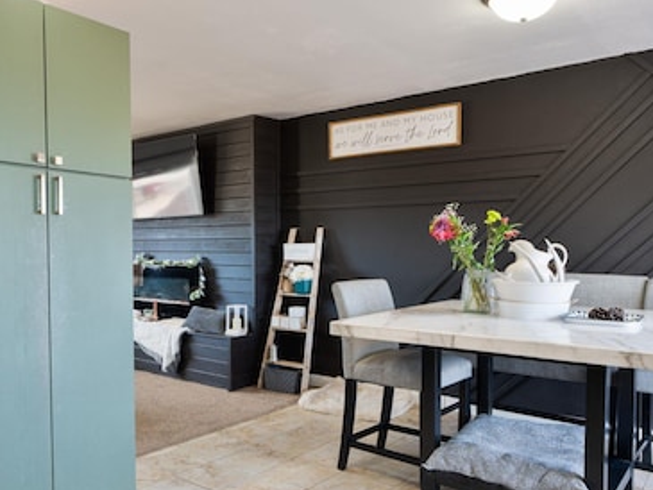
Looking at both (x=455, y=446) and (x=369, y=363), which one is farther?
(x=369, y=363)

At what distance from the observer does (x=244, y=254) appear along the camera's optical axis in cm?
500

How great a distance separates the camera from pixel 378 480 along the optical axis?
2870 mm

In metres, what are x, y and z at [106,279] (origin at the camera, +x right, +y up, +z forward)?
(-0.87, -0.14, 2.16)

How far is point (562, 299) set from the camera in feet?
8.86

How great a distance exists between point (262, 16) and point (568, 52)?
1.88 meters

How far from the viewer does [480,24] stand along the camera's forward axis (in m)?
3.10

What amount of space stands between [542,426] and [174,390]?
9.82 feet

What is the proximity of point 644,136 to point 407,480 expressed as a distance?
2.45 meters

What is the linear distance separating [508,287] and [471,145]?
5.68 ft

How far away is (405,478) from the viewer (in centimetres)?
290

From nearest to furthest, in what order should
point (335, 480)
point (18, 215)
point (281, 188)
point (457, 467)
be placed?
point (18, 215), point (457, 467), point (335, 480), point (281, 188)

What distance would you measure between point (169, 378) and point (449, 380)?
3013mm

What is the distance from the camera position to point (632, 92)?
11.9 feet

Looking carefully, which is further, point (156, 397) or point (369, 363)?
point (156, 397)

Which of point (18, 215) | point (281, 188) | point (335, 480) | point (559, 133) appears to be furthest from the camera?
point (281, 188)

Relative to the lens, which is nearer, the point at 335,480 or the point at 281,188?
the point at 335,480

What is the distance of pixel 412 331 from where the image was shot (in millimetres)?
2286

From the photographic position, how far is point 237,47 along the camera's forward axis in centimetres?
331

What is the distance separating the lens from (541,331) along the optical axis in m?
2.26

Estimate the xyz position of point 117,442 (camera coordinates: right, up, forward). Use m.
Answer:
(-0.85, -0.81, 2.19)

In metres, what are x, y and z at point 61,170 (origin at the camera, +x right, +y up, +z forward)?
(-0.97, 0.27, 2.01)

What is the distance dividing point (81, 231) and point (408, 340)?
134 cm
